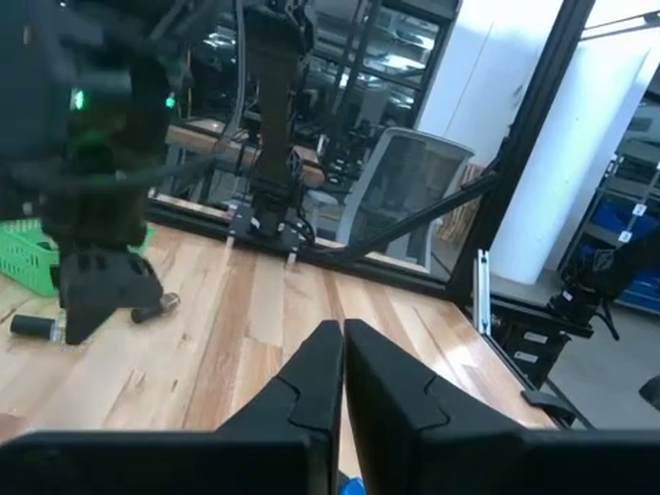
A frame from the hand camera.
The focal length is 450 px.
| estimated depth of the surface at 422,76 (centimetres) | 356.8 |
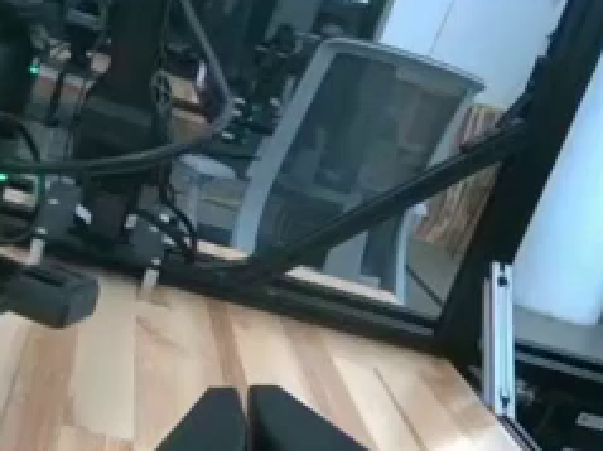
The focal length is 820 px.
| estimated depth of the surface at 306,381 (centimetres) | 65.7 |
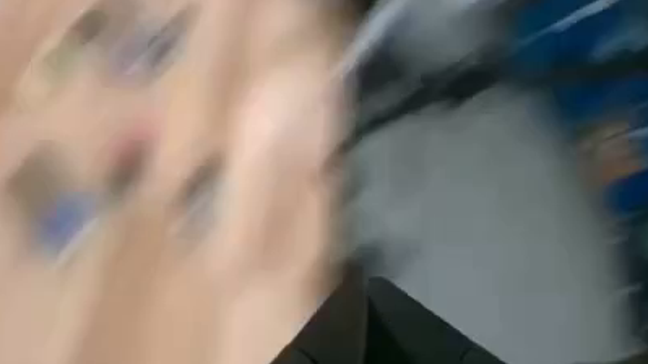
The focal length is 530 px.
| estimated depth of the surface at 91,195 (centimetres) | 37.4 |
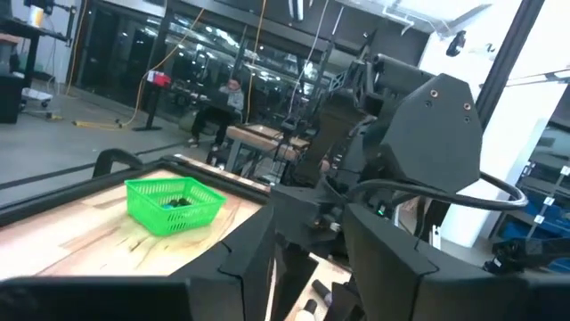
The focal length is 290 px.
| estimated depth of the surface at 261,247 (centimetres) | 7.3 |
